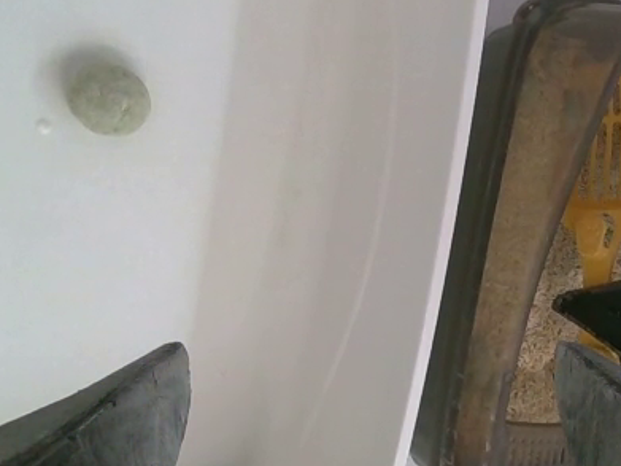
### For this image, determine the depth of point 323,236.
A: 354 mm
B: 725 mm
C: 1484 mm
A

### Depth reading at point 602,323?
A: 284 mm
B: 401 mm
B

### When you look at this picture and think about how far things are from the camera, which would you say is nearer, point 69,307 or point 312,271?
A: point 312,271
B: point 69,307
B

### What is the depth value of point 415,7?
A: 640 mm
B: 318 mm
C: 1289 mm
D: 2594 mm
B

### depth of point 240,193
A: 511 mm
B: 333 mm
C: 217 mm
B

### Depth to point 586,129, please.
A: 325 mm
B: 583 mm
A

